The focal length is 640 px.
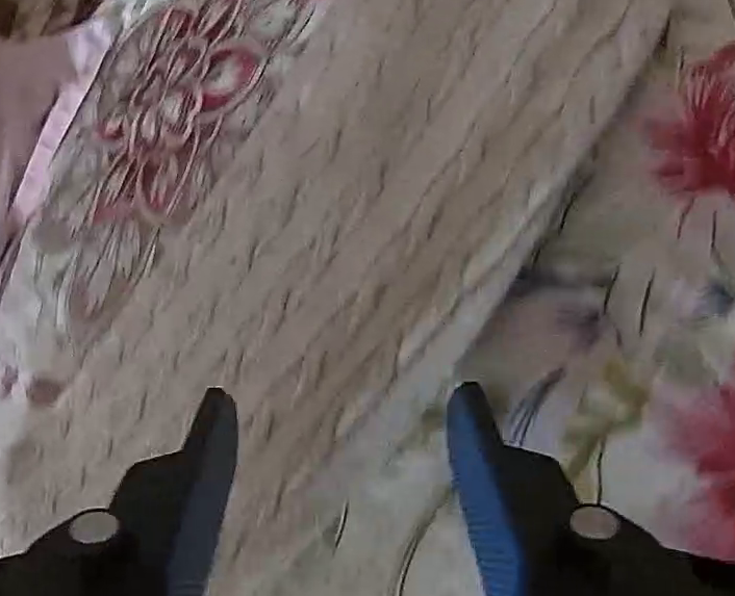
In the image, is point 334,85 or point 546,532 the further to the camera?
point 334,85

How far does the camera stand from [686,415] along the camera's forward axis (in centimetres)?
10.4

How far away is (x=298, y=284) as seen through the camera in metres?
0.173

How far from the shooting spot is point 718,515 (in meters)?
0.096

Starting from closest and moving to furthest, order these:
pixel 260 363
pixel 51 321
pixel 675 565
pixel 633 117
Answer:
pixel 675 565 < pixel 633 117 < pixel 260 363 < pixel 51 321

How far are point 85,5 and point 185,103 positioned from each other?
150 mm

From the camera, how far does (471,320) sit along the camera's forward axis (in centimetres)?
13.7

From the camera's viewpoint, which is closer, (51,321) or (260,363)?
(260,363)

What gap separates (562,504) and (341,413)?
0.248 feet

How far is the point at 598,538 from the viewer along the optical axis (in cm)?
7.7

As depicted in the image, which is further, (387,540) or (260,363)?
(260,363)

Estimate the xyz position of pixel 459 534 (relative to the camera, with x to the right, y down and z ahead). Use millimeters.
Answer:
(19, 50, 127)

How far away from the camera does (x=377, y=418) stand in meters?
0.146

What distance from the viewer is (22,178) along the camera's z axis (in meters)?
0.278

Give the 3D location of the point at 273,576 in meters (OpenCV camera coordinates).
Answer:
(-0.023, 0.071, 0.150)

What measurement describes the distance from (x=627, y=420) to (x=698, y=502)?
21 mm

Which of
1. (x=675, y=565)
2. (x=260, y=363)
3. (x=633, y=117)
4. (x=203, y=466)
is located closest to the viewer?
(x=675, y=565)

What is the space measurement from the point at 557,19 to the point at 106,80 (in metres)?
0.216

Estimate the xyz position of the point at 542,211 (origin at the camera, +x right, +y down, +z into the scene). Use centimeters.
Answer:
(3.7, -1.8, 13.2)

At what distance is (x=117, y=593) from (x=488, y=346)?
0.088 m

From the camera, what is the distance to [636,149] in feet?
0.402

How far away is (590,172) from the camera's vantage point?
12.8 centimetres

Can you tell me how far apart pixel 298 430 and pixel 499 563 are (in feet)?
0.275
